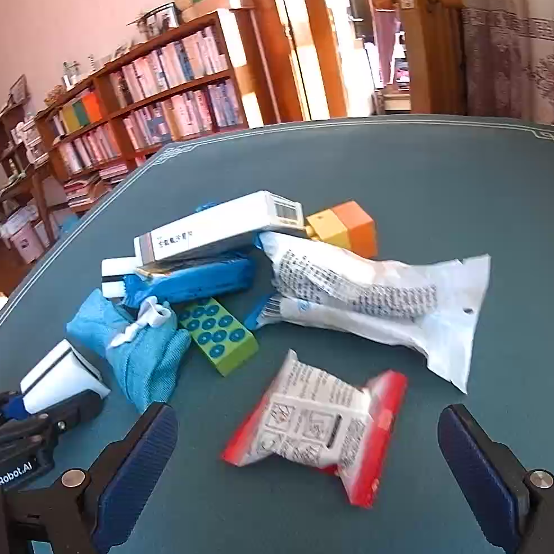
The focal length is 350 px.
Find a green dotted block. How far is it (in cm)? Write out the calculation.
Location: (213, 329)
Edges: (199, 347), (234, 317)
Size in the image = √((234 − 199)² + (347 − 317)²) = 46 px
Actual size ≈ 2.8 cm
Depth = focal length × actual size / size in the image = 350 × 2.8 / 46 = 21.3 cm
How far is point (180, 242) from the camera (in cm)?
19.9
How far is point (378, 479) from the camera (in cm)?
13.8
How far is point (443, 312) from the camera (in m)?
0.16
